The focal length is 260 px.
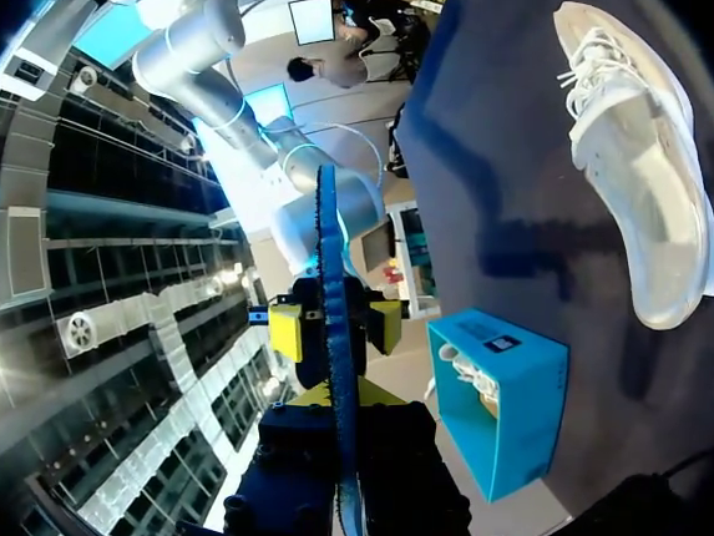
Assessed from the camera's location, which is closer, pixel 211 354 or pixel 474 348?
pixel 474 348

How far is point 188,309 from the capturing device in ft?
16.393

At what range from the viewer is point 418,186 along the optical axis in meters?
0.868

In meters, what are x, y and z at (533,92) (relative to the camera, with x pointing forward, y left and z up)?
(0.235, -0.240, 0.238)

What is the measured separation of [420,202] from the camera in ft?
2.915

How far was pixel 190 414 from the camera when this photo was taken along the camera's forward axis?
376.4 cm

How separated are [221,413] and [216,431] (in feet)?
2.009

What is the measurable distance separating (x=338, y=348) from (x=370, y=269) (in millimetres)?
1830

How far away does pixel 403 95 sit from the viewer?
6.136 ft

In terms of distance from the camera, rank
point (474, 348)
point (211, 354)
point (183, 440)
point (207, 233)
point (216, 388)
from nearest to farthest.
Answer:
point (474, 348) < point (183, 440) < point (216, 388) < point (211, 354) < point (207, 233)

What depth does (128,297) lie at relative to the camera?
11.874ft

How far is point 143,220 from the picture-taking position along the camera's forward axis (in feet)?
13.702

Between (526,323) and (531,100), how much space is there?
1.235 feet

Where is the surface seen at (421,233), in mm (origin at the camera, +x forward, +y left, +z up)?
(1726, -435, 231)

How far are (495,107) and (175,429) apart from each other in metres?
5.599

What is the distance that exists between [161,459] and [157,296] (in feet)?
10.261

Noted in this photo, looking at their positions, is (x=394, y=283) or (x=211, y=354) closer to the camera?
(x=394, y=283)

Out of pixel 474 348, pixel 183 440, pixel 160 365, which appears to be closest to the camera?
pixel 474 348

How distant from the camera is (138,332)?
3.675m

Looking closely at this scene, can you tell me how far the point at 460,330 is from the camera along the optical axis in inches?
20.21

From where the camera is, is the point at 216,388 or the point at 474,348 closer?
the point at 474,348

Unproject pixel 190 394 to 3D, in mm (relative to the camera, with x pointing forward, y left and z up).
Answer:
(3993, 3287, -2475)

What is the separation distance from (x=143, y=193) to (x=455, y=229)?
605.8 centimetres
